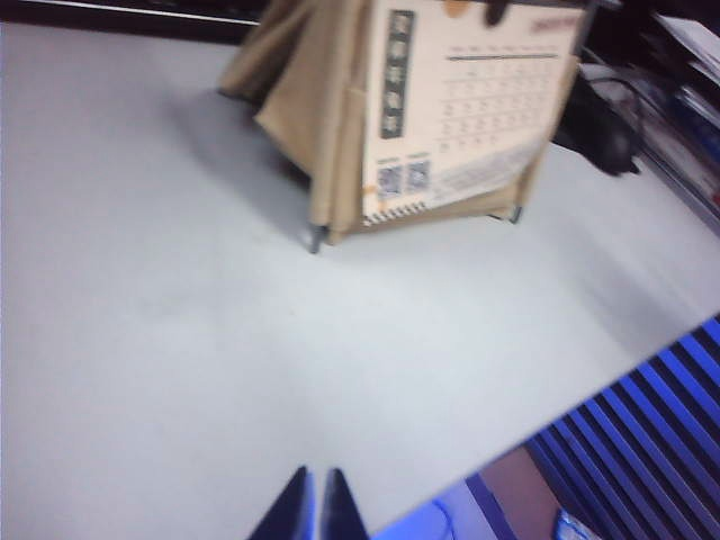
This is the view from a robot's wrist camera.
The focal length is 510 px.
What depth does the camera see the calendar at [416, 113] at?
26.0 centimetres.

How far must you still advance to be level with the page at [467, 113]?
23.0 centimetres.

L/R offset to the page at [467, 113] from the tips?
Right 6.2 centimetres.

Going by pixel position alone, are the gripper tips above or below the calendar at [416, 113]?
Below.

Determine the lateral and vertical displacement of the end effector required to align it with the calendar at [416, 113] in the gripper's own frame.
Right 3.1 centimetres / up 2.4 centimetres.

